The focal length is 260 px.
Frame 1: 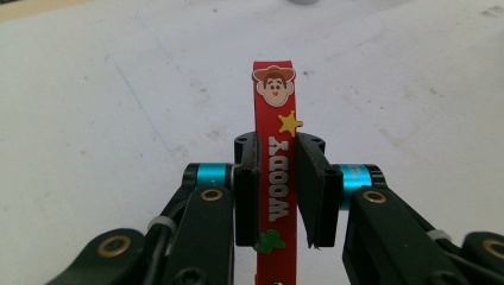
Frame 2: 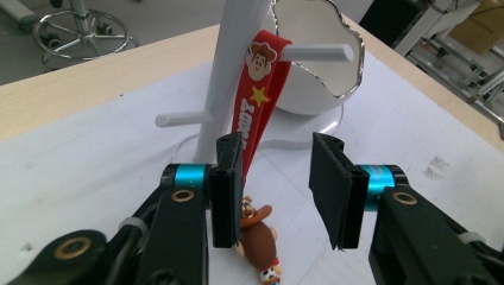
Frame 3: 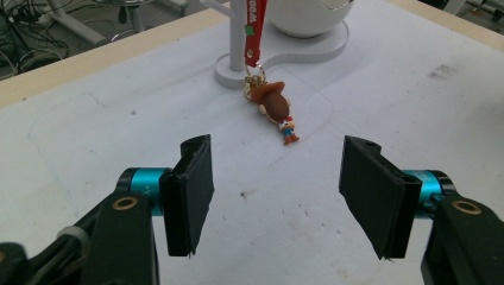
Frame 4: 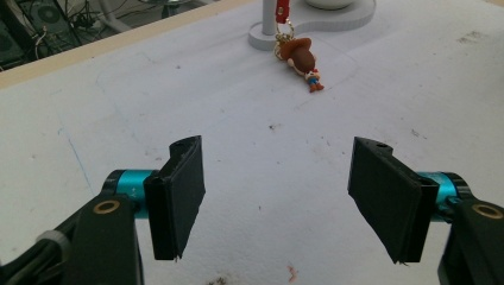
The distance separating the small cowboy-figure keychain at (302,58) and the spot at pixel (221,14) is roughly 195 mm.
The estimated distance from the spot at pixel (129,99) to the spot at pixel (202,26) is 175 mm.
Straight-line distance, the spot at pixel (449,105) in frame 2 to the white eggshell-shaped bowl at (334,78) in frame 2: 320 mm.
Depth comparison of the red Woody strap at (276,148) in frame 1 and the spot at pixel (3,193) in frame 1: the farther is the spot at pixel (3,193) in frame 1.
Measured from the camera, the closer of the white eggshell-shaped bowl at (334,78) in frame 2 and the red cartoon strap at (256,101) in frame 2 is the red cartoon strap.
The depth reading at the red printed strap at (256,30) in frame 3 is 248 mm.
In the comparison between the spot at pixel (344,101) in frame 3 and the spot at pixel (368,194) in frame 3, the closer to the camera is the spot at pixel (368,194) in frame 3.
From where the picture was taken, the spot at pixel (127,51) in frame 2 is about 320 mm away.
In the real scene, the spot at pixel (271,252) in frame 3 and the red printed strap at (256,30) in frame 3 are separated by 201 mm, point to point.
